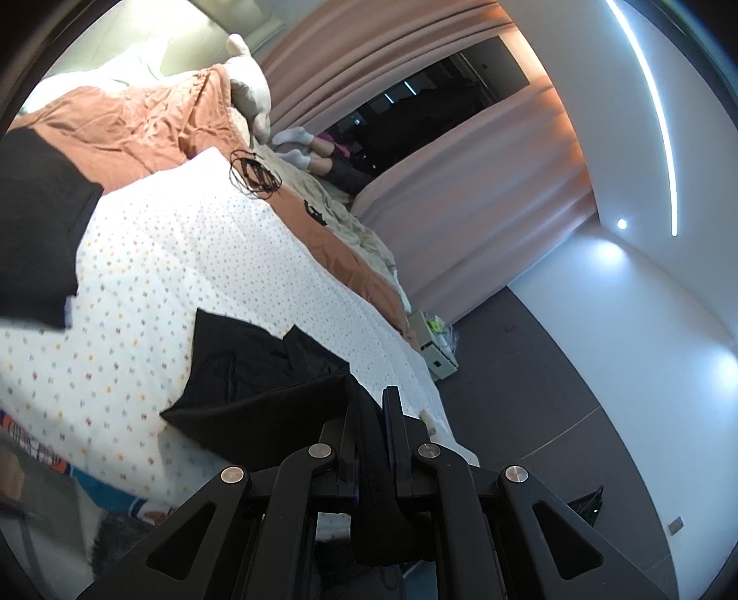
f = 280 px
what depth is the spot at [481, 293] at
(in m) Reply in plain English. It's about 2.31 m away.
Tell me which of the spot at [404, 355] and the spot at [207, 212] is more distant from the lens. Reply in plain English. The spot at [404, 355] is the farther one.
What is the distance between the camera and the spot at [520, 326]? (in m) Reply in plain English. The camera is 2.07 m from the spot at [520, 326].
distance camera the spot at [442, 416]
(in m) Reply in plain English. 1.14 m from the camera.
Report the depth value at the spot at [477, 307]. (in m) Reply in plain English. 2.48 m or so.
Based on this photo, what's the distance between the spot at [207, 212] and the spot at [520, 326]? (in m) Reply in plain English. The distance is about 2.23 m.
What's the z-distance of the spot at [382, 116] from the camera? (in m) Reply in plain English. Somewhere near 1.89 m.
